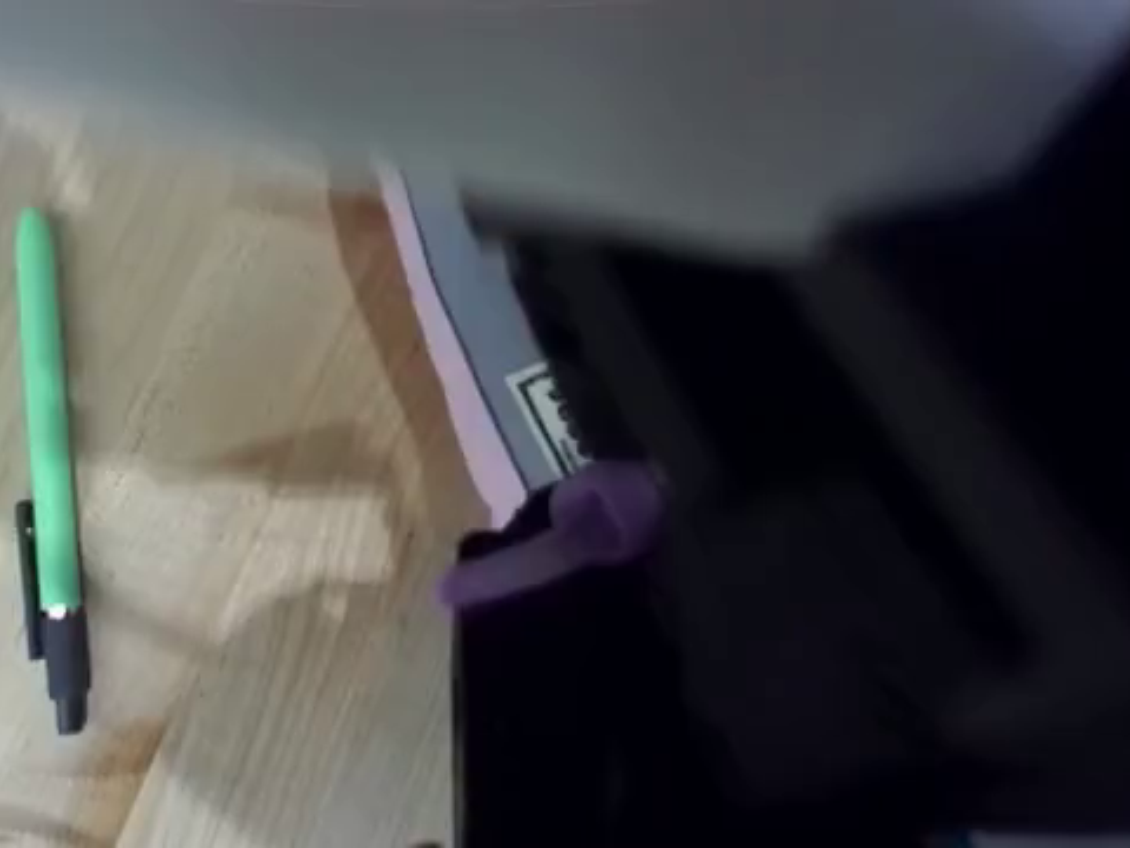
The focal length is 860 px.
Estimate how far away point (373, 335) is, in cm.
25.8
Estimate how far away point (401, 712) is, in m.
0.249
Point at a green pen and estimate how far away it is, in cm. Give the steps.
Position in the image: (45, 460)
Endpoints: (25, 208), (63, 734)
Apparent span = √((63 - 25)² + (734 - 208)²) = 527 px
Real span ≈ 14.6 cm
Depth = focal length × real span / apparent span = 860 × 14.6 / 527 = 23.8 cm
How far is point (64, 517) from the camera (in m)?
0.237
